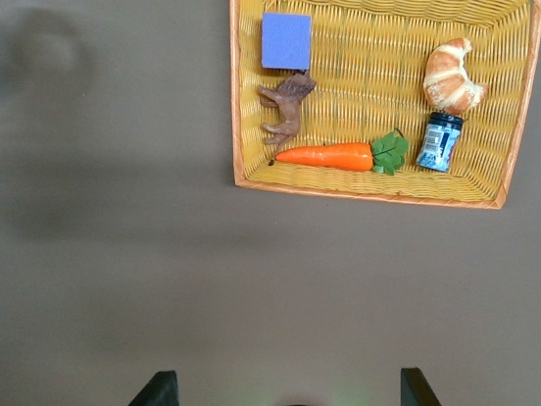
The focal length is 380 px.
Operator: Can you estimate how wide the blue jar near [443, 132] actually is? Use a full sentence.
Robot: A gripper closing on the blue jar near [443, 132] needs an opening of about 43 millimeters.
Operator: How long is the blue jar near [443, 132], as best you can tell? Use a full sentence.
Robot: The length of the blue jar near [443, 132] is about 79 millimeters.
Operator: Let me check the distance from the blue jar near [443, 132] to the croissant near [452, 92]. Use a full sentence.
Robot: The real-world distance between the blue jar near [443, 132] and the croissant near [452, 92] is approximately 54 millimeters.
